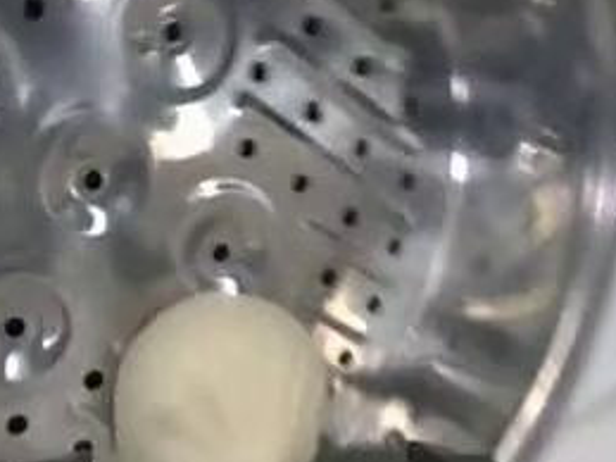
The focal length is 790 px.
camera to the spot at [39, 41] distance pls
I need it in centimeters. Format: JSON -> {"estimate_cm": 22.3}
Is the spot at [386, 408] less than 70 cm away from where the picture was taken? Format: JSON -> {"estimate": true}
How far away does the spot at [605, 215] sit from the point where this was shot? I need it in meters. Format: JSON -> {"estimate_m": 0.257}
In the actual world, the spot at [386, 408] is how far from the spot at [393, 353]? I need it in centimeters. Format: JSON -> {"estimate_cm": 2.1}
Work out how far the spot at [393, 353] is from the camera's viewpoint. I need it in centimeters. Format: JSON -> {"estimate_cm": 29.8}
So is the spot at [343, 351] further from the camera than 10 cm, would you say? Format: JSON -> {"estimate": true}
